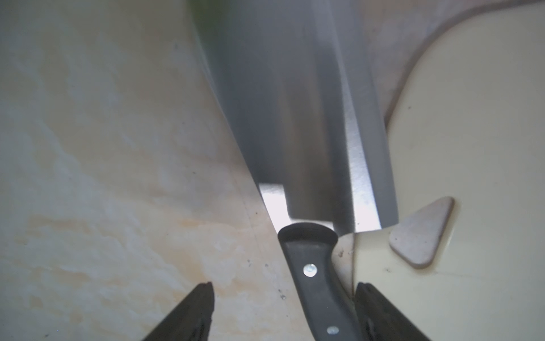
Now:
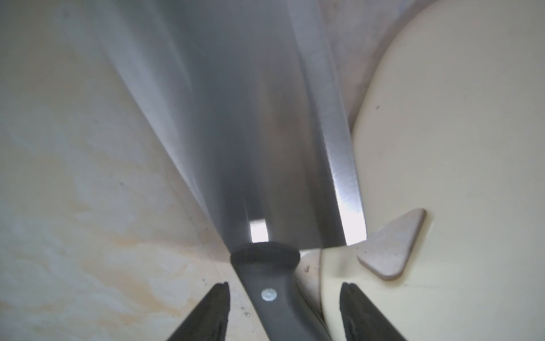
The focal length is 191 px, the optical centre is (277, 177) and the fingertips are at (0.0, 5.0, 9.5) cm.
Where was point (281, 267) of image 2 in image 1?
[322, 244]
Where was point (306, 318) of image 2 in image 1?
[341, 298]
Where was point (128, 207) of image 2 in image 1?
[196, 193]
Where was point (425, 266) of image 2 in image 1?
[454, 254]
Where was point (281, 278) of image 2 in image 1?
[322, 254]
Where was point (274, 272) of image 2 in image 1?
[316, 248]
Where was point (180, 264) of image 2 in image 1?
[231, 244]
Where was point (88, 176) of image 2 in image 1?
[168, 167]
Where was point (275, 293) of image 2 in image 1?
[316, 268]
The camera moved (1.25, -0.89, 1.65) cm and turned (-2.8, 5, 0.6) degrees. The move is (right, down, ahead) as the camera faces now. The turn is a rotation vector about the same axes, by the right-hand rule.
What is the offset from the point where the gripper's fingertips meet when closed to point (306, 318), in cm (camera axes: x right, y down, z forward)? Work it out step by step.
Same point in image 1: (341, 298)
Lens distortion: small
Without the rotation = (341, 298) rotated by (2.8, -5, -0.6) degrees = (323, 282)
Parallax in y = 282 - 318 = -36 px
Pixels from centre = 282 - 177 = 105 px
Depth = (focal length · move down - pixels from centre · move ahead) / parallax = (191 · (-0.89) - 105 · 1.65) / (-36) = (-169.99 - 173.25) / (-36) = -343.24 / (-36) = 9.5 cm
Right of the camera ≈ 1.5 cm
Down from the camera ≈ 6.6 cm
Offset = (right, down, depth) - fingertips = (1.5, 6.6, 9.5) - (0.0, 5.0, 9.5) = (1.5, 1.6, 0.0) cm
Would closing now pinch that exact spot? maybe
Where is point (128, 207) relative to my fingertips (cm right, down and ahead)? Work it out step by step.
Same point in image 1: (196, 193)
Lens distortion: small
Without the rotation = (196, 193) rotated by (2.8, -5, -0.6) degrees = (176, 185)
Parallax in x = 176 - 128 = 48 px
Pixels from centre = 176 - 277 = -101 px
Depth = (focal length · move right - pixels from centre · move ahead) / parallax = (191 · 1.25 - (-101) · 1.65) / 48 = (238.75 - (-166.65)) / 48 = 405.4 / 48 = 8.4 cm
Right of the camera ≈ -6.7 cm
Down from the camera ≈ 1.2 cm
Offset = (right, down, depth) - fingertips = (-6.7, 1.2, 8.4) - (0.0, 5.0, 9.5) = (-6.7, -3.8, -1.1) cm
Would closing now pinch that exact spot? no
